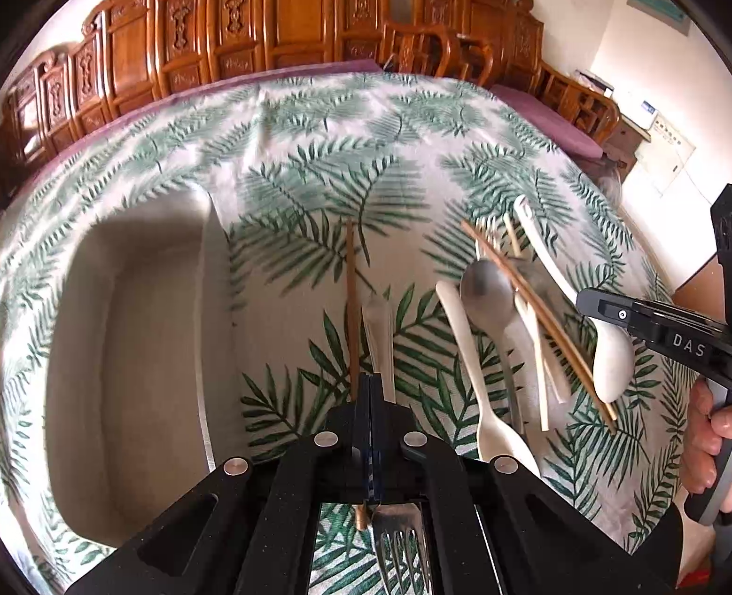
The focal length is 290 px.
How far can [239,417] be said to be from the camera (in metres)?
0.135

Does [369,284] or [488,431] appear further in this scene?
[369,284]

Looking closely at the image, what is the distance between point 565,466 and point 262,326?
8.77 inches

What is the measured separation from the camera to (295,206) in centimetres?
22.9

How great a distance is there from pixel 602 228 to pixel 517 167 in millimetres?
140

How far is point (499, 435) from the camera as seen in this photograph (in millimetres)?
142

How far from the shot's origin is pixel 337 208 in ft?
0.758

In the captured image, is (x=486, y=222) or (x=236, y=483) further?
(x=486, y=222)

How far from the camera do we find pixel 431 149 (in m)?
0.302

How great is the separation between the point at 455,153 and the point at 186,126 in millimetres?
392

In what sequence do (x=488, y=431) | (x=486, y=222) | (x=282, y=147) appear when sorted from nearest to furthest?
(x=488, y=431) → (x=486, y=222) → (x=282, y=147)

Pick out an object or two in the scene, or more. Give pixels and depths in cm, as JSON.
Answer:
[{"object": "grey rectangular tray", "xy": [136, 346], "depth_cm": 15.2}, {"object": "metal fork", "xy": [381, 337], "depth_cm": 17.5}, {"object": "brown chopstick", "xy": [350, 296], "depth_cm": 18.8}, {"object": "white plastic spoon", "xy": [467, 346], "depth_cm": 16.9}, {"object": "metal spoon", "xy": [486, 296], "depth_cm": 18.7}]

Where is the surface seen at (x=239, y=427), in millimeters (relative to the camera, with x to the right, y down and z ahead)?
(-66, 67, 130)

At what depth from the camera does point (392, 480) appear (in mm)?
66

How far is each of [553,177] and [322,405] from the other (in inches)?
15.91

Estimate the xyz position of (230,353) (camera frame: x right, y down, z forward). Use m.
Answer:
(-0.078, 0.031, 0.151)

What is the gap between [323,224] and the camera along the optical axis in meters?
0.220

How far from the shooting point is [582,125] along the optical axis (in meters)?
0.826
